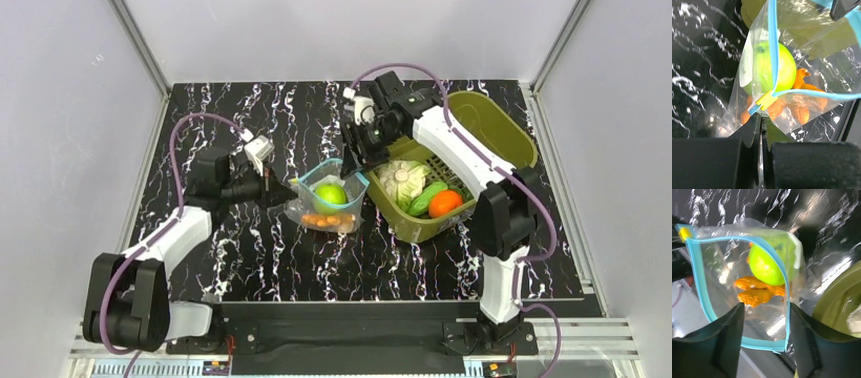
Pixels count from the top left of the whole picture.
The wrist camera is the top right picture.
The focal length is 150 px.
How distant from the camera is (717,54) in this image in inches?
10.41

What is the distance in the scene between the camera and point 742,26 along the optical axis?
0.305m

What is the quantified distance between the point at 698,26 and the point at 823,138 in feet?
1.084

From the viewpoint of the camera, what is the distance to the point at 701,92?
236mm

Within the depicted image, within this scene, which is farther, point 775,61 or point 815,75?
point 815,75

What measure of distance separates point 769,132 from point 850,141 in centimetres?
36.0

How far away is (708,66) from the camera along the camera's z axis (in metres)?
0.252

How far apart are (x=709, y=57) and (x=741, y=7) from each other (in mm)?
128

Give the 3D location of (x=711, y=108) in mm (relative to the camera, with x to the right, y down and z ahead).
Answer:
(-86, 22, 238)

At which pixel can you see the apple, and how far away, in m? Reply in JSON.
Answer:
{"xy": [785, 68], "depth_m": 0.198}

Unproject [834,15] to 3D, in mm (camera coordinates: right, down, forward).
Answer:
(66, -78, 151)

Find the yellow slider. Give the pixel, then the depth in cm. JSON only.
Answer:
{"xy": [766, 100], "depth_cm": 12.7}

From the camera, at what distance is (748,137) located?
0.276 ft

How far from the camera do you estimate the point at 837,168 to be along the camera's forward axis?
0.031 m

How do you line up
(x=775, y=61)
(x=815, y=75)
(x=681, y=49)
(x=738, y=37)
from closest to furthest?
1. (x=775, y=61)
2. (x=681, y=49)
3. (x=738, y=37)
4. (x=815, y=75)

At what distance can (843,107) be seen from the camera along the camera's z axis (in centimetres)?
39.6

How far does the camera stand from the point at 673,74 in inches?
8.78

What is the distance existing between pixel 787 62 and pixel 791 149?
0.177 metres

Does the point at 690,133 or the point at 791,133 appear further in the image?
the point at 791,133
